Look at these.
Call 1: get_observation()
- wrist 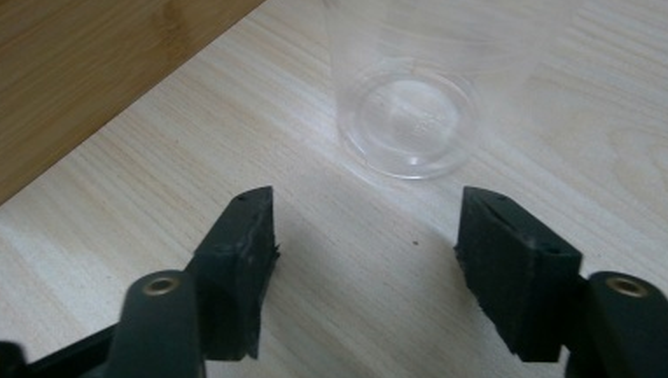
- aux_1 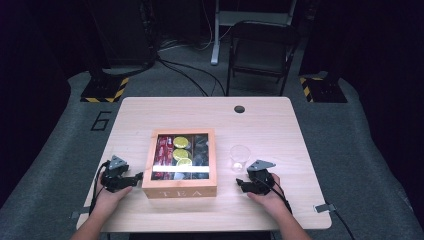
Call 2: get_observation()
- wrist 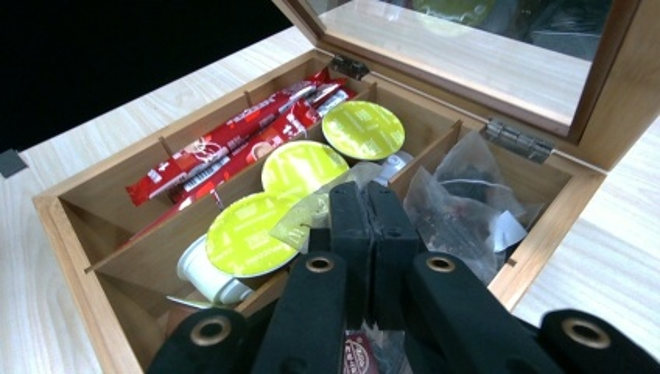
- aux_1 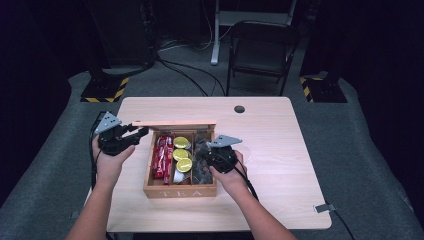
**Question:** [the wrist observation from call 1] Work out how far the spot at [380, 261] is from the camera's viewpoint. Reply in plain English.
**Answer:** I'd estimate 4.3 in.

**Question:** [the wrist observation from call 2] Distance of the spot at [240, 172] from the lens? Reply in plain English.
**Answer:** The depth is 8.1 in.

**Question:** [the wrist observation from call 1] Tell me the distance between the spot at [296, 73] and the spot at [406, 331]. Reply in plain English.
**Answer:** Close to 3.8 in.

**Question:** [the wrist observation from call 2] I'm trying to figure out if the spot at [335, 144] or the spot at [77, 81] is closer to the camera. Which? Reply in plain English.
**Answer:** The spot at [335, 144] is the nearer one.

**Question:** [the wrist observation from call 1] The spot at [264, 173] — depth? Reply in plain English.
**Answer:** The camera is 4.8 in from the spot at [264, 173].

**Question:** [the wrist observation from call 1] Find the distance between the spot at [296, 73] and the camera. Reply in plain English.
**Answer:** It's roughly 5.6 in from the lens.

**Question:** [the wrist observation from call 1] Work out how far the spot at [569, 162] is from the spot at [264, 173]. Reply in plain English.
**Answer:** roughly 3.9 in

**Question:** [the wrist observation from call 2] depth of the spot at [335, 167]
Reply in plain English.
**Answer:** The camera is 8.1 in from the spot at [335, 167].

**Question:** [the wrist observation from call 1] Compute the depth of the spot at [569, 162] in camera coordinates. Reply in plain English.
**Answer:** 4.9 in.

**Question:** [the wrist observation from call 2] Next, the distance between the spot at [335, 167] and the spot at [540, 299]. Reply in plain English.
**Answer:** Roughly 6.0 in in a straight line.

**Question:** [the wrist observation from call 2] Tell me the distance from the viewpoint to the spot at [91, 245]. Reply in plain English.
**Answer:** The spot at [91, 245] sits about 7.4 in away.

